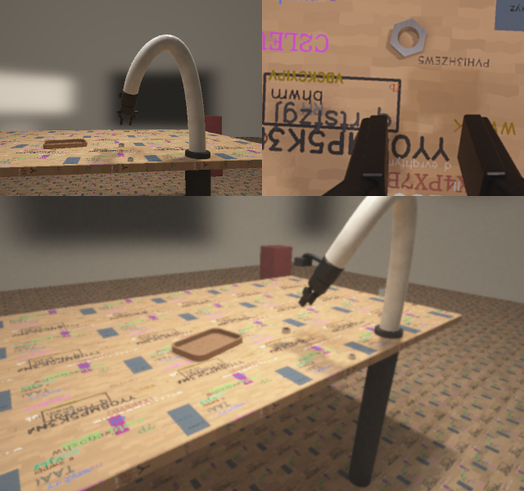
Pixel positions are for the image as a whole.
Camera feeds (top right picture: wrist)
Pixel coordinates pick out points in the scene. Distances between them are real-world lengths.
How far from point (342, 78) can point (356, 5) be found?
6.0 centimetres

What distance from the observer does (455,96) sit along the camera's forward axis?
21.6 cm

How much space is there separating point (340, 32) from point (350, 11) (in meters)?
0.019

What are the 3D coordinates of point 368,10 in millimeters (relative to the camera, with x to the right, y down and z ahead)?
(-20, -71, 221)

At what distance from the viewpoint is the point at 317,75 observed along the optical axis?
0.224m

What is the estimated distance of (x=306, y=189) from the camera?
223mm

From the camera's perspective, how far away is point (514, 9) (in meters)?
0.213

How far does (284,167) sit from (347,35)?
0.123 m

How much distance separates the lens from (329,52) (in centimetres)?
22.3

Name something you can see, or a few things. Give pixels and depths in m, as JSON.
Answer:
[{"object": "nut", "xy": [404, 28], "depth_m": 0.210}]

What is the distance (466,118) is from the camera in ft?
0.324

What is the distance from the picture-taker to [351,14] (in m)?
0.222

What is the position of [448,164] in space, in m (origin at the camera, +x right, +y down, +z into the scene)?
(0.045, 0.054, 0.216)

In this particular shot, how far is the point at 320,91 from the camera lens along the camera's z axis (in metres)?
0.223
